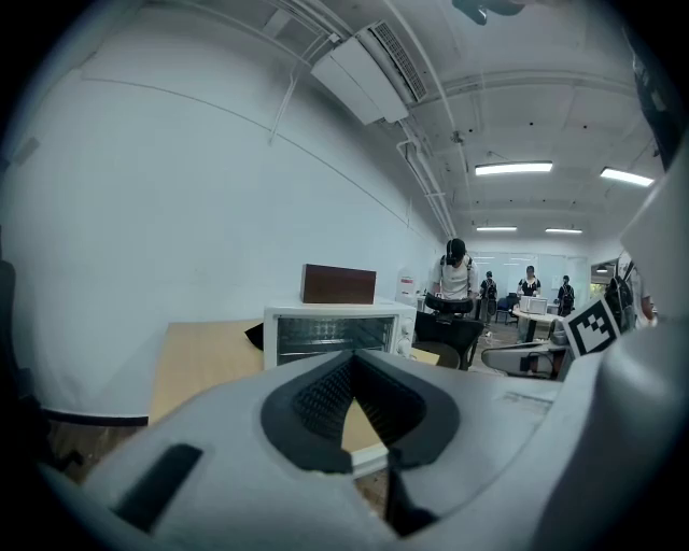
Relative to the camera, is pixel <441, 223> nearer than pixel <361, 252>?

No.

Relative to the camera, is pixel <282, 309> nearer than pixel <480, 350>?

Yes.

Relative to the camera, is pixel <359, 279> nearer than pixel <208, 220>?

Yes.

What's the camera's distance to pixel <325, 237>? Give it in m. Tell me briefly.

The z-distance from the camera to pixel <325, 237> is 1.46 metres.

